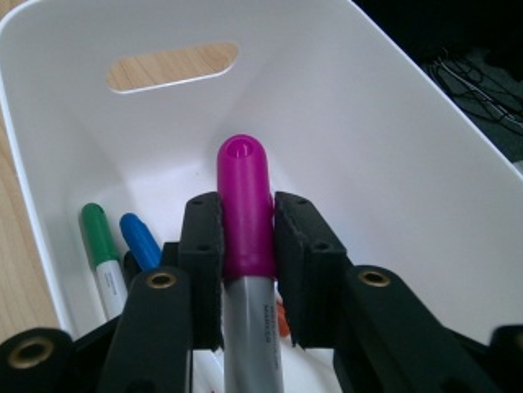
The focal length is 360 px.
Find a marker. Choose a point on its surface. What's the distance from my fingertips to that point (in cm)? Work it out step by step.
Where the fingertips would meet: at (245, 217), depth ≈ 11.2 cm
Marker: at (103, 256), depth ≈ 22.5 cm
Forward = object depth - fingertip depth = 22.5 - 11.2 = 11.3 cm
Right of the fingertips ≈ -8.1 cm
Down from the fingertips ≈ 3.1 cm
Distance = √(forward² + right² + down²) = √(11.3² + (-8.1)² + 3.1²) = 14.2 cm
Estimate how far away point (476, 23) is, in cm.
144.8
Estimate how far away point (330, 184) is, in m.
0.246
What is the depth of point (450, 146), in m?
0.169
